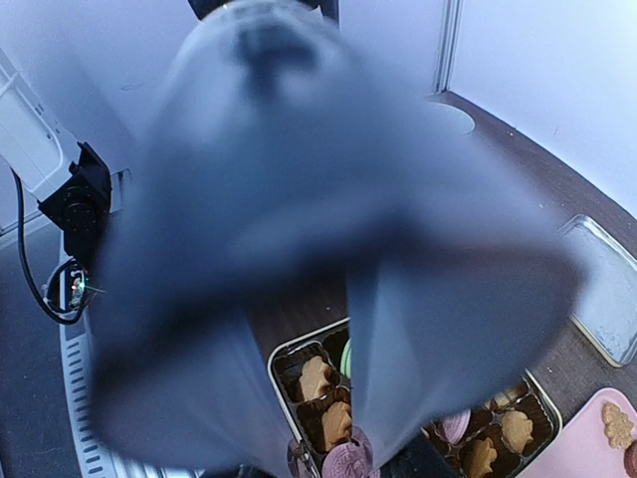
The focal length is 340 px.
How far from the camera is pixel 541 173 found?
1.622ft

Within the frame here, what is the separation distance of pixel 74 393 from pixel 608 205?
808 millimetres

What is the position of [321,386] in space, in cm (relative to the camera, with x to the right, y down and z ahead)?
(-0.1, 11.4, 24.1)

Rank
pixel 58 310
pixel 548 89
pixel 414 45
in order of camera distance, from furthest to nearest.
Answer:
1. pixel 414 45
2. pixel 548 89
3. pixel 58 310

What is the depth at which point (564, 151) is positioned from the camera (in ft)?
1.75

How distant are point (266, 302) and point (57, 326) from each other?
0.873 feet

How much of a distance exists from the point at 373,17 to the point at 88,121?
545 millimetres

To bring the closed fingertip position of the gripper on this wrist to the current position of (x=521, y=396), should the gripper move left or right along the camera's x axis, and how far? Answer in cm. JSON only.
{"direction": "right", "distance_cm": 15.8}

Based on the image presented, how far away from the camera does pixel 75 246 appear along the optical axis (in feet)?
0.94

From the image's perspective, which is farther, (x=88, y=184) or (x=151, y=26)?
(x=151, y=26)

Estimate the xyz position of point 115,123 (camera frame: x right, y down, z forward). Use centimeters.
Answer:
(-33.6, -18.3, 45.6)

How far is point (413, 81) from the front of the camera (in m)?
0.71

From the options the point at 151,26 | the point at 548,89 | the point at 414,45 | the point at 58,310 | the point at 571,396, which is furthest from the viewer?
the point at 414,45

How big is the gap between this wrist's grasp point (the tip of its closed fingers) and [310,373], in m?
0.17

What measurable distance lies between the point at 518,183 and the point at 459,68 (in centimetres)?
37.6

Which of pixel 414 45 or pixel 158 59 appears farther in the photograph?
pixel 414 45

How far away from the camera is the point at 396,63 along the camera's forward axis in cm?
65.1

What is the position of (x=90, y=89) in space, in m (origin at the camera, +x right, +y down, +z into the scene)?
(-0.358, -0.226, 0.398)

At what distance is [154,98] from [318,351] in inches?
18.04

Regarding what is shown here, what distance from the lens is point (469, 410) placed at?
21.5cm

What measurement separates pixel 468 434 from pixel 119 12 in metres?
0.64

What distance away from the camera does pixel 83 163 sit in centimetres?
26.8

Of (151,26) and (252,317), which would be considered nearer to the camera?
(252,317)

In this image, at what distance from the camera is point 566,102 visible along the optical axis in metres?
0.49

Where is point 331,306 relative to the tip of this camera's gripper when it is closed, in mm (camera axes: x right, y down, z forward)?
(7, 16, 247)

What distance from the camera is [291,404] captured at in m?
0.22

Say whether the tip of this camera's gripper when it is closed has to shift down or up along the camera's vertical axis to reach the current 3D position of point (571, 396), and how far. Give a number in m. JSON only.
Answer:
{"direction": "down", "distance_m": 0.107}
